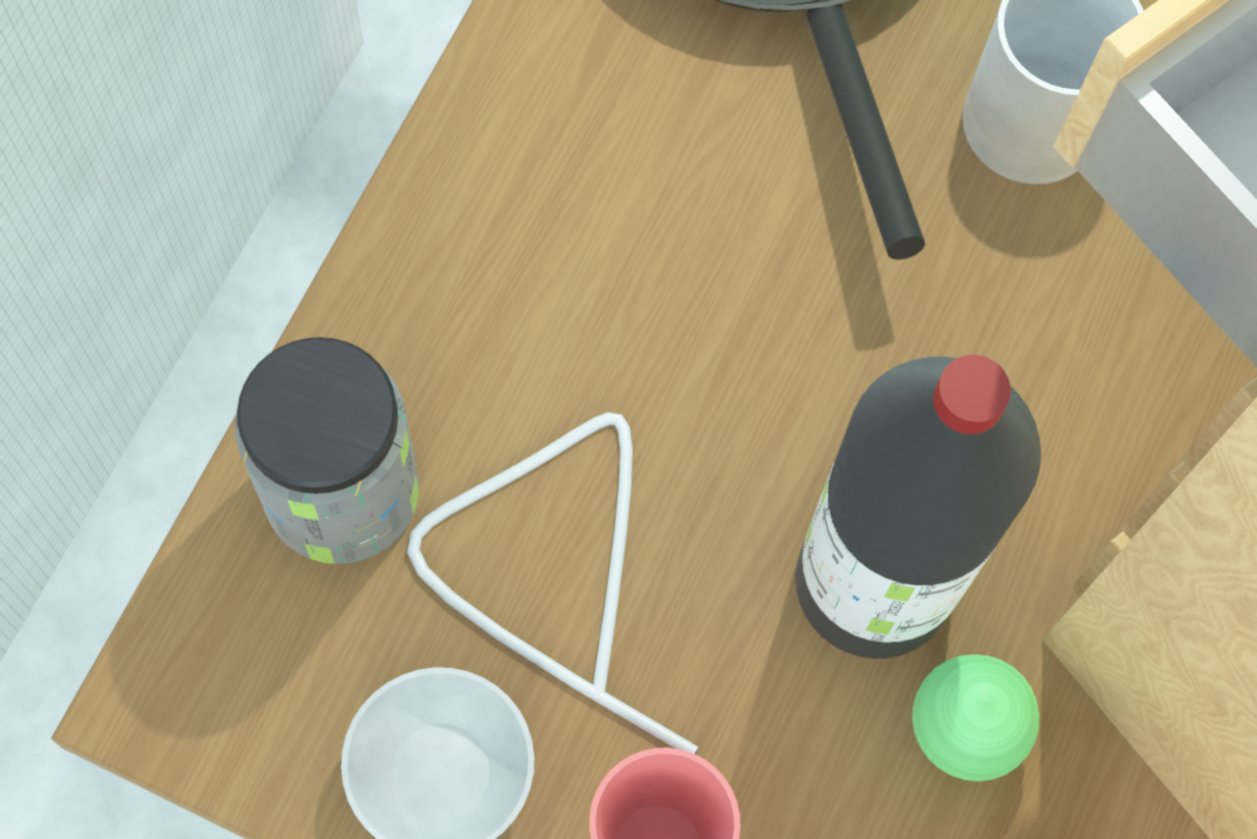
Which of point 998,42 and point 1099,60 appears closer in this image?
point 1099,60

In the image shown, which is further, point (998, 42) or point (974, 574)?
point (998, 42)

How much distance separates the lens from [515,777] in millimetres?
1159

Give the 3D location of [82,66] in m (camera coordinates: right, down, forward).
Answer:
(-0.390, -0.253, 1.582)

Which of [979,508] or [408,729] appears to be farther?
[408,729]

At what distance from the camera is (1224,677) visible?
1.029 meters

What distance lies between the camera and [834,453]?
1.242m

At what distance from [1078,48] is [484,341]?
0.387 m

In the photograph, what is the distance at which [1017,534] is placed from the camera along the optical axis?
1.230 m

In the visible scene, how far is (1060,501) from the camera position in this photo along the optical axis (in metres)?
1.237

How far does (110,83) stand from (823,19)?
61.4 cm

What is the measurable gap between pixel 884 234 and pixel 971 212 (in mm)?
102

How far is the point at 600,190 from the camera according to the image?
1291mm

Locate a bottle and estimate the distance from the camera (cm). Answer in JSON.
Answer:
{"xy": [915, 503], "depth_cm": 97.3}

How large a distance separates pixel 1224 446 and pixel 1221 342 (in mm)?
402

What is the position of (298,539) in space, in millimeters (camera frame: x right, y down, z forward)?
(-176, 64, 1176)

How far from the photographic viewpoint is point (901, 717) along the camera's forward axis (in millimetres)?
1194

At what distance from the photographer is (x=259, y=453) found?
108.9 cm
